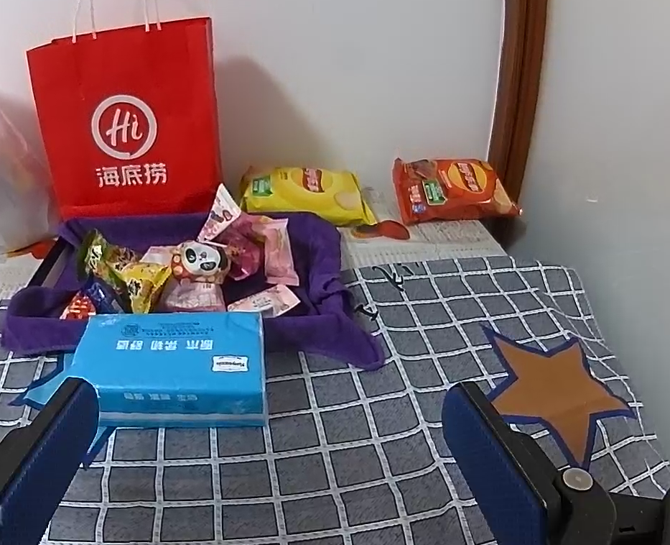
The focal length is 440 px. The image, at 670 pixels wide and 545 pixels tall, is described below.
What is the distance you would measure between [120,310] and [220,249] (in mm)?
120

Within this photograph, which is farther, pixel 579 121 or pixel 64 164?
pixel 579 121

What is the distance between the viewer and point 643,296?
1.502 ft

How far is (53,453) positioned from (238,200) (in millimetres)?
529

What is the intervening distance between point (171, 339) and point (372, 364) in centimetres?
18.0

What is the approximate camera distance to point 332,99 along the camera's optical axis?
0.638m

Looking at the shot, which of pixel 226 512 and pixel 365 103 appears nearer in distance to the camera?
pixel 226 512

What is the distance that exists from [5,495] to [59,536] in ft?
0.850

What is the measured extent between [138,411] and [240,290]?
0.195 m

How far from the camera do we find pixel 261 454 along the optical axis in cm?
31.9

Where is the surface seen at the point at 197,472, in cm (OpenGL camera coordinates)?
(-9.9, -15.3, -29.9)

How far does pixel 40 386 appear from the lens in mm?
333

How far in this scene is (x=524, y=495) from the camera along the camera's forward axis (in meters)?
0.073

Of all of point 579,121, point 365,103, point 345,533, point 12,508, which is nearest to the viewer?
point 12,508

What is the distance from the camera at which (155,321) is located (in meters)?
0.341

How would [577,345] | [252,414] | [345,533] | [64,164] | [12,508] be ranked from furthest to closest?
1. [64,164]
2. [577,345]
3. [252,414]
4. [345,533]
5. [12,508]

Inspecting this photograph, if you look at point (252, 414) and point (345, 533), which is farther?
point (252, 414)

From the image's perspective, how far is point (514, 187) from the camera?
73.0cm

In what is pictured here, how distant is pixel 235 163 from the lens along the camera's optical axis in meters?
0.662

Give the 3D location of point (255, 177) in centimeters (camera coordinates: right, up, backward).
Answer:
(-11.0, 13.3, -59.9)

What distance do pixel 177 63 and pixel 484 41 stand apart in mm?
489

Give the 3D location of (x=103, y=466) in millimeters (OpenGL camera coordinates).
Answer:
(-174, -154, -286)

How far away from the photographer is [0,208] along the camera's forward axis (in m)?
0.452
